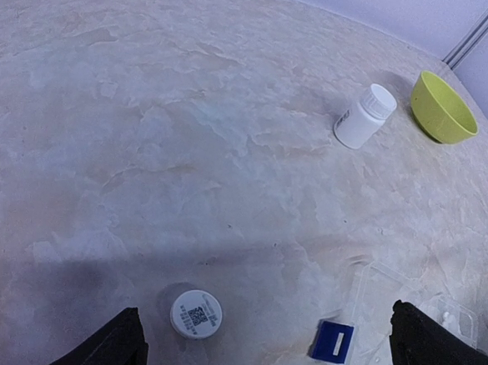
Nudge the small white bottle at x=365, y=117 a little rightward in the picture: are the round white bottle cap at x=197, y=312 and the small white bottle at x=365, y=117 then further apart or closer together?
Further apart.

If the robot turns its camera a little to the left, does the small white bottle at x=365, y=117 move toward the middle of the view?
No.

If this were one lens of a stereo pair, which would show the smaller disparity between left and right images: the round white bottle cap at x=197, y=312 or the small white bottle at x=365, y=117?
The small white bottle.

Which of the small white bottle at x=365, y=117 or the round white bottle cap at x=197, y=312 leaves more empty space between itself and the top of the image?
The round white bottle cap.

